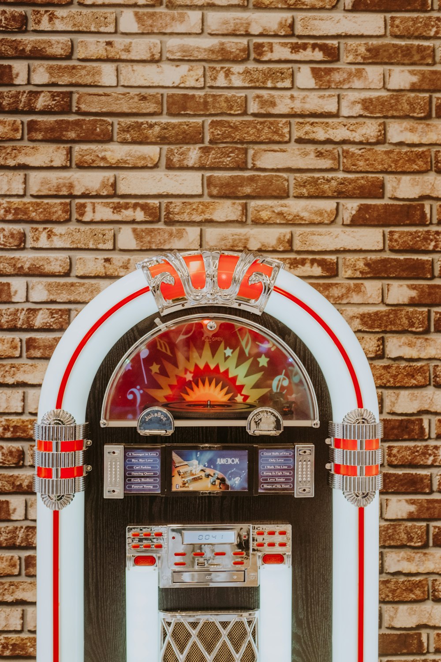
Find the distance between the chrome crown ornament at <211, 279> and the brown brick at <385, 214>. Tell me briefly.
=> About 2.2 feet, straight-line.
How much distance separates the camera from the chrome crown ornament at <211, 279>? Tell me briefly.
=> 4.3 feet or so.
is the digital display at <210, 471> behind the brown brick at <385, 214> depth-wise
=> No
